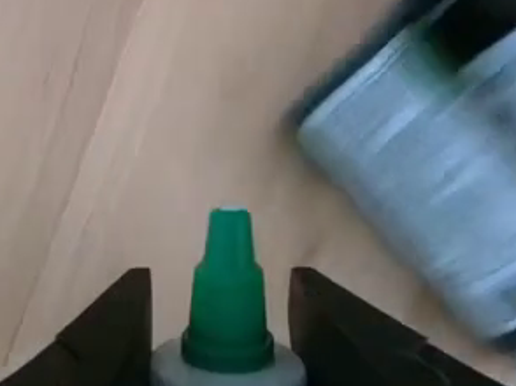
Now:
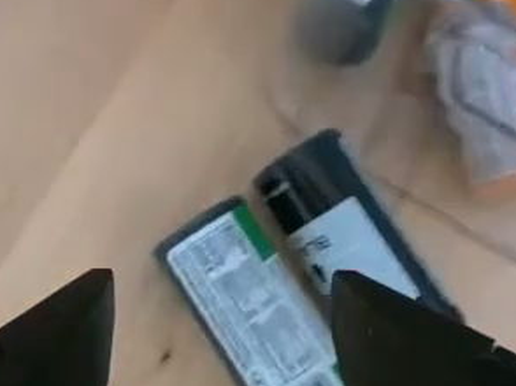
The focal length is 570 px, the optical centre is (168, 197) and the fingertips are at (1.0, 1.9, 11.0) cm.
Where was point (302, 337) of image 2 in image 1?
[512, 209]
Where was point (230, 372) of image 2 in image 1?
[397, 261]
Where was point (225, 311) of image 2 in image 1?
[404, 185]
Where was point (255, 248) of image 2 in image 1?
[431, 93]
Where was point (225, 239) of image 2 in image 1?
[387, 88]
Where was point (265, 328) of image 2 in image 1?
[460, 204]
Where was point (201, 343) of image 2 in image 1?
[355, 230]
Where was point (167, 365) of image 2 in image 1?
[315, 259]
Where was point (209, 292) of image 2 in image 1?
[376, 164]
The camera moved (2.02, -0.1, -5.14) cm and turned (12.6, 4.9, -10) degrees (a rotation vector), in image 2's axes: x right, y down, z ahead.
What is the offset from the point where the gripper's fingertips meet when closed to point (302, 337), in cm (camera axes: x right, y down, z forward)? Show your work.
Same point in image 1: (512, 209)
Lens distortion: small
Without the rotation = (512, 209) rotated by (-12.6, -4.9, 10) degrees = (443, 389)
Disparity in x = 443 - 302 = 141 px
Pixels from centre = 443 - 168 = 275 px
Depth = (focal length * move right - pixels from centre * move ahead) / disparity = (570 * 2.02 - 275 * (-5.14)) / 141 = (1151.4 - (-1413.5)) / 141 = 2564.9 / 141 = 18.2 cm
Right of the camera = (x - centre x) * depth / focal length = (302 - 168) * 18.2 / 570 = 4.3 cm
Down from the camera = (y - centre y) * depth / focal length = (337 - 197) * 18.2 / 570 = 4.5 cm
From the fingertips = (right, down, depth) - fingertips = (4.3, 4.5, 18.2) - (1.0, 1.9, 11.0) = (3.3, 2.6, 7.2) cm
If I closed now, would that point be between the fingertips? no
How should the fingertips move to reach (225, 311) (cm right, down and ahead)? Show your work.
Same point in image 1: (404, 185)
Lens distortion: small
Without the rotation = (404, 185) rotated by (-12.6, -4.9, 10) degrees = (342, 347)
Disparity in x = 342 - 225 = 117 px
Pixels from centre = 342 - 168 = 174 px
Depth = (focal length * move right - pixels from centre * move ahead) / disparity = (570 * 2.02 - 174 * (-5.14)) / 117 = (1151.4 - (-894.36)) / 117 = 2045.76 / 117 = 17.5 cm
Right of the camera = (x - centre x) * depth / focal length = (225 - 168) * 17.5 / 570 = 1.8 cm
Down from the camera = (y - centre y) * depth / focal length = (311 - 197) * 17.5 / 570 = 3.5 cm
From the fingertips = (right, down, depth) - fingertips = (1.8, 3.5, 17.5) - (1.0, 1.9, 11.0) = (0.8, 1.6, 6.5) cm
If I closed now, would that point be between the fingertips? no
